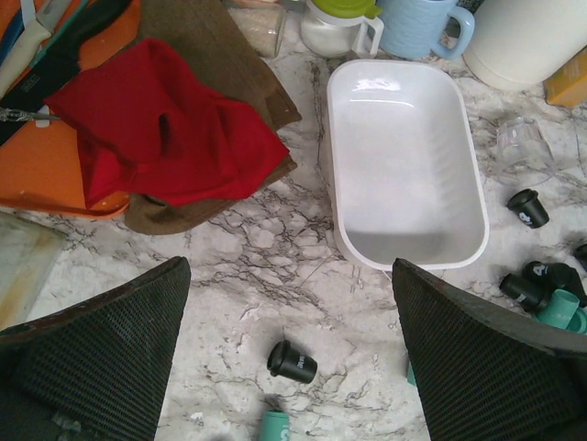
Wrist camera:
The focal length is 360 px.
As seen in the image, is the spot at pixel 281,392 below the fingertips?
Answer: yes
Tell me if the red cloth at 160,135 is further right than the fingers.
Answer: no
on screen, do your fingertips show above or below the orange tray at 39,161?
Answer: below
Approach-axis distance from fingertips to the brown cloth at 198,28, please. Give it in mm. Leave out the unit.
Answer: 354
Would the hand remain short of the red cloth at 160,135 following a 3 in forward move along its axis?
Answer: yes
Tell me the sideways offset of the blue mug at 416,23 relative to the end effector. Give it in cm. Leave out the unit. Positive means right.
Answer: +16.0
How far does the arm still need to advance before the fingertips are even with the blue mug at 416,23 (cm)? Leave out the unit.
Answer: 39.1
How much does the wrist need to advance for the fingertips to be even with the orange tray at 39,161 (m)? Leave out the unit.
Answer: 0.221
